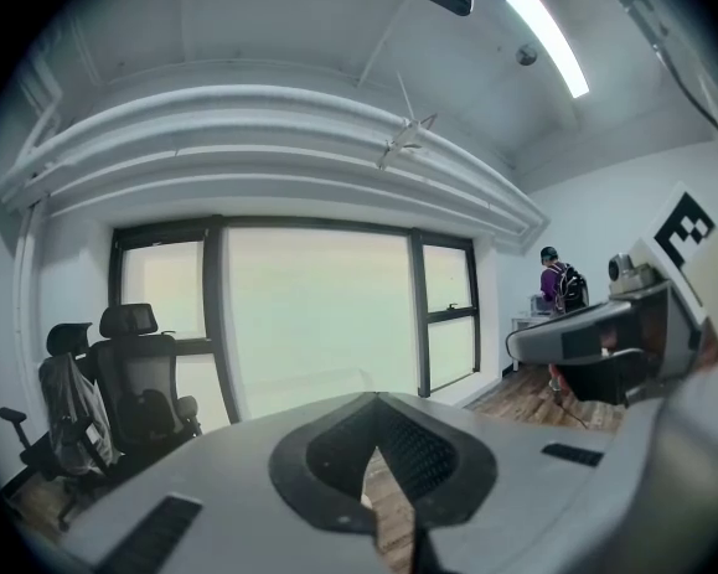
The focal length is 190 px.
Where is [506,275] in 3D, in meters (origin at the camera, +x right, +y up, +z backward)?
(1.888, 0.167, -2.000)

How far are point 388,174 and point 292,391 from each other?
1.818 meters

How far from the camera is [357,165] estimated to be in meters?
1.190

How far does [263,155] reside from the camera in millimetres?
989

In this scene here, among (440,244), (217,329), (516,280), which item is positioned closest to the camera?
(217,329)

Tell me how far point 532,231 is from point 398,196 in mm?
2393

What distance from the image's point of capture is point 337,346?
1474 mm

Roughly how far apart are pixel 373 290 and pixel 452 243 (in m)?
1.144

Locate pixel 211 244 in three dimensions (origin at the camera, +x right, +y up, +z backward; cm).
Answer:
(-104.1, 30.6, -113.9)

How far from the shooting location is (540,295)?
172.0cm

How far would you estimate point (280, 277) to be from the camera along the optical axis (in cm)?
137.9

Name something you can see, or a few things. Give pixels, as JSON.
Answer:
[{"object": "person", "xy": [556, 282]}]

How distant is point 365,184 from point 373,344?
131.0cm

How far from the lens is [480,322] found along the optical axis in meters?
2.044

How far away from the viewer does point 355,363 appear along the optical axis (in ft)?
4.947

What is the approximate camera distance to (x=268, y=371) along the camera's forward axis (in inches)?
49.70

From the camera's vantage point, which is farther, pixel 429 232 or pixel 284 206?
pixel 429 232

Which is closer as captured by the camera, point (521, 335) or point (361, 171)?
point (521, 335)
